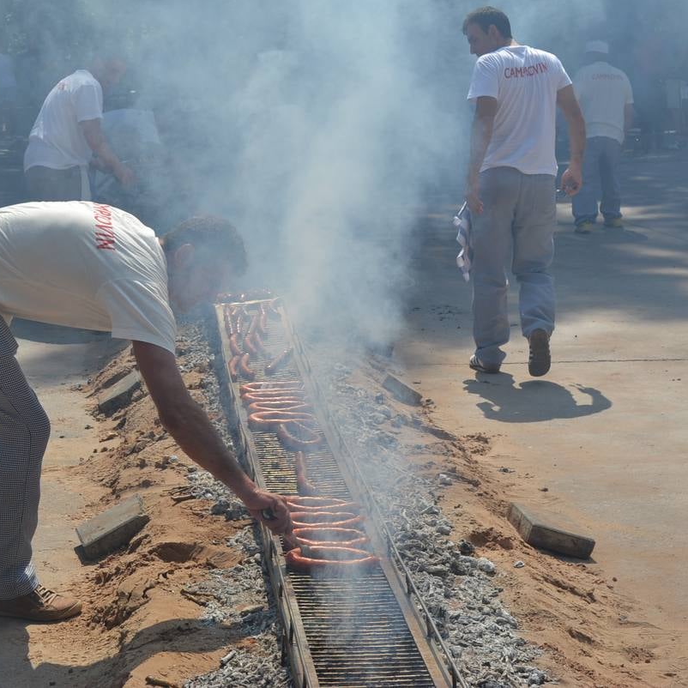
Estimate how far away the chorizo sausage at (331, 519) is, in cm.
414.8
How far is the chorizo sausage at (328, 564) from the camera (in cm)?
373.6
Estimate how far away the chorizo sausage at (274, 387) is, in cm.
563.3
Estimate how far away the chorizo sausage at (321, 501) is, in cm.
430.5
